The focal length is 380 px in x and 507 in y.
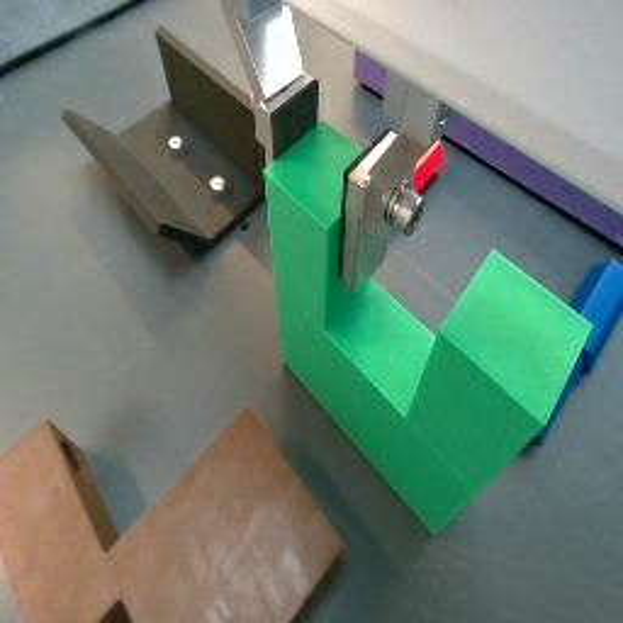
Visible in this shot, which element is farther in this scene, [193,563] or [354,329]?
[354,329]

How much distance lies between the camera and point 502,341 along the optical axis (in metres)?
0.105

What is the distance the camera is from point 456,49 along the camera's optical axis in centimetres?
6.6

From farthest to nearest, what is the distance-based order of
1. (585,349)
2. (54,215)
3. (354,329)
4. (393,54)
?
(54,215) → (585,349) → (354,329) → (393,54)

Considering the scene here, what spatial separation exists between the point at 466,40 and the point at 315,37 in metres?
0.339

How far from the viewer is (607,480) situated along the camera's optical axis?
7.11 inches

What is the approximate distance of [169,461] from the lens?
0.190 meters

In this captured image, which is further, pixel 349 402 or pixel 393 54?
pixel 349 402

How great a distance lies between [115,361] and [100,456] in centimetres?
4.1

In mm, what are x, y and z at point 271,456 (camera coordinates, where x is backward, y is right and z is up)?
(-159, -14, -46)

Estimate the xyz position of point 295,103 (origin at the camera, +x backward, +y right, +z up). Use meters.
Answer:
(-0.136, -0.003, 0.056)

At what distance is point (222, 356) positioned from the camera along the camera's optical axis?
0.215 m

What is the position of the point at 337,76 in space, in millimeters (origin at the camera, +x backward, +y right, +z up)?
(-332, 29, 155)

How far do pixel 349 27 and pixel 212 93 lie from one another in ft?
0.658

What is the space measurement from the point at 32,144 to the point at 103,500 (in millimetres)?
239

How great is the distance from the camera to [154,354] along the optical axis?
0.216m

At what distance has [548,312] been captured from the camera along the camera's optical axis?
0.358 feet

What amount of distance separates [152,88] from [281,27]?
24.9cm

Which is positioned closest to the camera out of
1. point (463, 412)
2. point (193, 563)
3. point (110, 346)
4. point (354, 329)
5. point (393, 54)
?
point (393, 54)

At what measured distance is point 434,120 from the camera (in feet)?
0.337

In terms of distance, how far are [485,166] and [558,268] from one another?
78 mm

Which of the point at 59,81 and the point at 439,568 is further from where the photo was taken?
the point at 59,81

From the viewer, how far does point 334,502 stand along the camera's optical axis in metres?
0.179
